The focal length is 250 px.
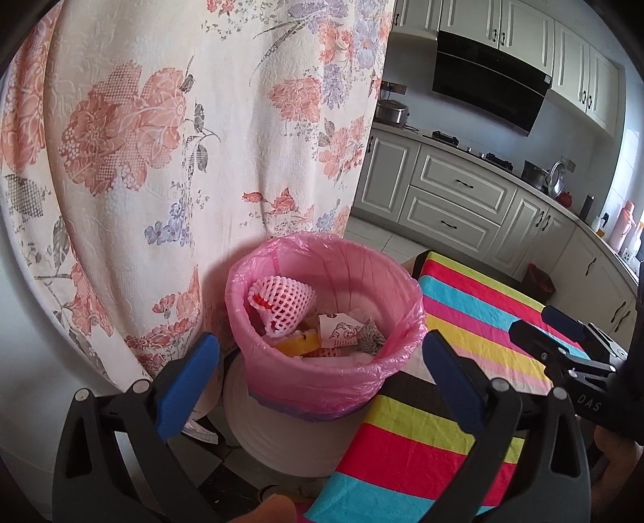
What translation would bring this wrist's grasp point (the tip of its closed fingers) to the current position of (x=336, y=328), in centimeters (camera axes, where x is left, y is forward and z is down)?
(-2.2, 20.6, 5.3)

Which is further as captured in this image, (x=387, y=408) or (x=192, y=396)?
(x=387, y=408)

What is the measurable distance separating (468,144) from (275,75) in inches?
81.68

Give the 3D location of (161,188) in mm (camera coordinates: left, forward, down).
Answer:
(121, 155, -58)

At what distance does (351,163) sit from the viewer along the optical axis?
1.790ft

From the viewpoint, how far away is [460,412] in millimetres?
70

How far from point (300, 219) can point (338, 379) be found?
0.268 metres

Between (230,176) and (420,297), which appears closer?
(230,176)

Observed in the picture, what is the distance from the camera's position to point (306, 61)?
9.18 inches

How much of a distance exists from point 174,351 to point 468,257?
6.273ft

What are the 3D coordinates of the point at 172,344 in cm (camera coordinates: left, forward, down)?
(15.4, 21.7, 8.4)

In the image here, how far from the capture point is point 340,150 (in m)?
0.464

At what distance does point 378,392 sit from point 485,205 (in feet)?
5.409

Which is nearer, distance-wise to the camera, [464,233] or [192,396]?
[192,396]

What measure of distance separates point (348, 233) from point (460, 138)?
1.291m

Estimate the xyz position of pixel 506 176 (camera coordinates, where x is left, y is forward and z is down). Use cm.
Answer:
(-122.0, 120.7, -58.1)

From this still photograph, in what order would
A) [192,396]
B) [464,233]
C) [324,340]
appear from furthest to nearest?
[464,233] > [324,340] > [192,396]

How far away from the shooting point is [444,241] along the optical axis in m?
1.683

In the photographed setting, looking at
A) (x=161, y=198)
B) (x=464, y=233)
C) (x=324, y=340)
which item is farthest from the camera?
(x=464, y=233)

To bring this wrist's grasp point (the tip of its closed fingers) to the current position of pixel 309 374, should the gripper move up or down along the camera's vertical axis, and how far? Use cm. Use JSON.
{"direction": "down", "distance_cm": 6.2}

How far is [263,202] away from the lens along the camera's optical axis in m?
0.343

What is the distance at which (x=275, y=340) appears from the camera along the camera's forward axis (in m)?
0.316

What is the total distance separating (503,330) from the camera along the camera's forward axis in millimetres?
373

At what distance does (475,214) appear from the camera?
1467 mm

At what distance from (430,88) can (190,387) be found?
2.359 m

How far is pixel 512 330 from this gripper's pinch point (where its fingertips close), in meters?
0.142

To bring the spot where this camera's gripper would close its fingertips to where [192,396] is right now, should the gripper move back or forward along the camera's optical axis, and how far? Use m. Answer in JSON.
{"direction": "back", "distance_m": 0.051}
